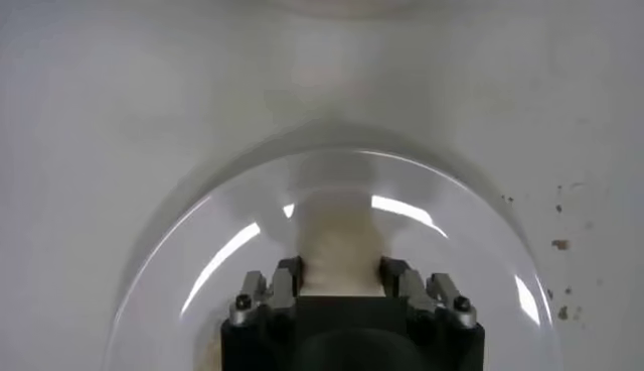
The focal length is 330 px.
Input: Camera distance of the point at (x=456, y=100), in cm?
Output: 25.6 cm.
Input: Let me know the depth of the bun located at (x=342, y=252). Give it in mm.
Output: 254 mm.
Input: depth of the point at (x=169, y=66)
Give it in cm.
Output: 23.2 cm.
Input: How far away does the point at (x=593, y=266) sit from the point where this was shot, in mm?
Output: 270 mm.
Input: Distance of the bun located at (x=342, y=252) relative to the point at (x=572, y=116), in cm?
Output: 21.8 cm.
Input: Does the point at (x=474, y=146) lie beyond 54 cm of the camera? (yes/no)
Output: No.
